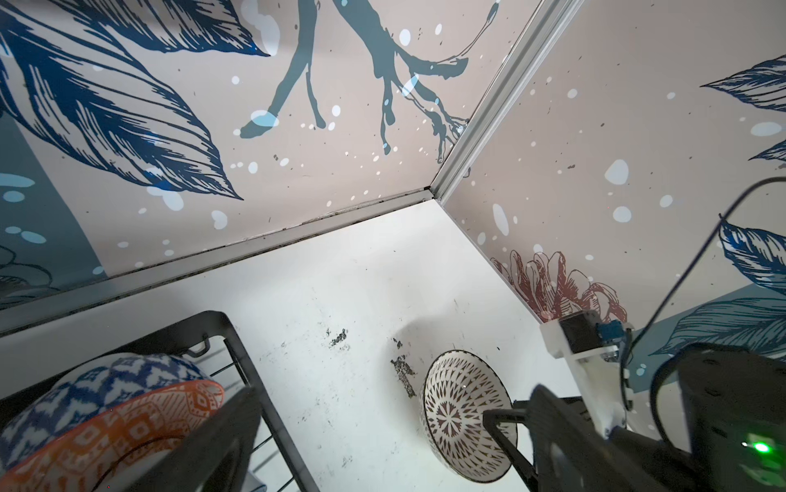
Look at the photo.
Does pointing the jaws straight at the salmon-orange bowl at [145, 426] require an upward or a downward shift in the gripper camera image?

Down.

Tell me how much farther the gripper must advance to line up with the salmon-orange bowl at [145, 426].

0.075 m.

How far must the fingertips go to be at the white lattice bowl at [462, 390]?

0.287 m.

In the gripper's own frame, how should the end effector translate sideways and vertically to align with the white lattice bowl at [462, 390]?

Right: 0.090 m, down: 0.218 m.

